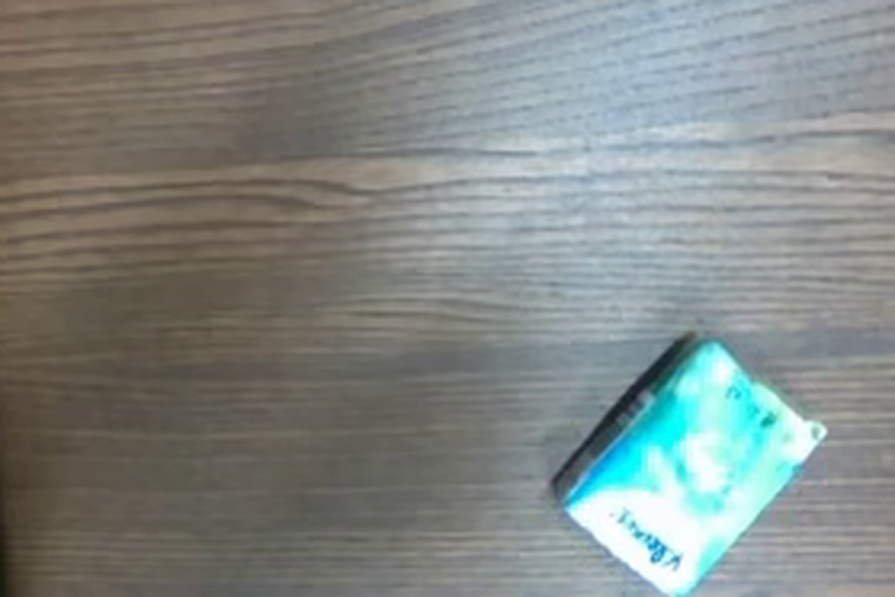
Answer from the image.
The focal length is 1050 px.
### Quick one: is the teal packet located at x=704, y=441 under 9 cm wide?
yes

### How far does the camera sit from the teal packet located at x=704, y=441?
0.334 m

